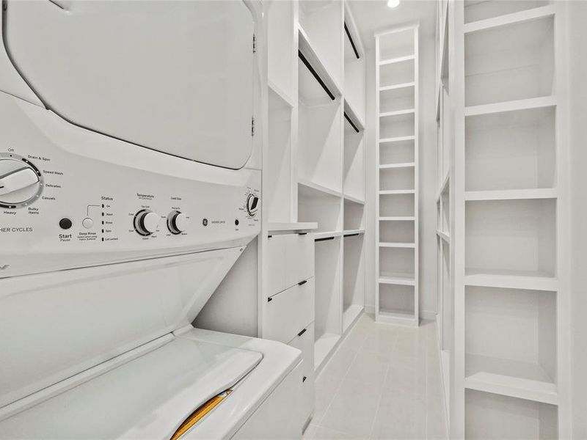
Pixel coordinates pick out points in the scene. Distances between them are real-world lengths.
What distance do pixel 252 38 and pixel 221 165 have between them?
0.42 metres

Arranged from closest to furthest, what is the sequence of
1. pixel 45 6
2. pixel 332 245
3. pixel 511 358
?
pixel 45 6 < pixel 511 358 < pixel 332 245

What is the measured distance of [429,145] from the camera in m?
3.03

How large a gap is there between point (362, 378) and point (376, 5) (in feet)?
10.1

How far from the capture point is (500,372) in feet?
3.81

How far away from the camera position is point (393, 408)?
1.54 meters

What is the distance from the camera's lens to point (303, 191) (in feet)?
7.27

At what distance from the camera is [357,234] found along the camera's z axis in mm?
2931

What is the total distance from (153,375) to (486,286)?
1199mm

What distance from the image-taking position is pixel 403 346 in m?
2.31

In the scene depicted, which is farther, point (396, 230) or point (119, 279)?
point (396, 230)

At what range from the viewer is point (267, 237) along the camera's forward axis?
1.00 metres

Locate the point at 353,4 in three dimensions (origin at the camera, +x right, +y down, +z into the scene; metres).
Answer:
(0.55, -1.96, 2.58)

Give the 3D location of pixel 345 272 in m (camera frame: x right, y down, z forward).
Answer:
(0.61, 0.60, 3.29)

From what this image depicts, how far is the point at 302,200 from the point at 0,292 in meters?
2.30

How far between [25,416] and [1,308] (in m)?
0.26

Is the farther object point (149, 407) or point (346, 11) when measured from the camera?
point (346, 11)

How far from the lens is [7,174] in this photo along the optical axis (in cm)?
38

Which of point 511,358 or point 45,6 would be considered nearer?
point 45,6

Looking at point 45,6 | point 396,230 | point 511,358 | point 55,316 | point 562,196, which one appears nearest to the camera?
point 45,6

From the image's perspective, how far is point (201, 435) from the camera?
1.59 feet

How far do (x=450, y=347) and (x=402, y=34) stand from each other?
9.95ft

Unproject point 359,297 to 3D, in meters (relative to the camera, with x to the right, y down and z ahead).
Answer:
(0.75, 0.88, 3.22)
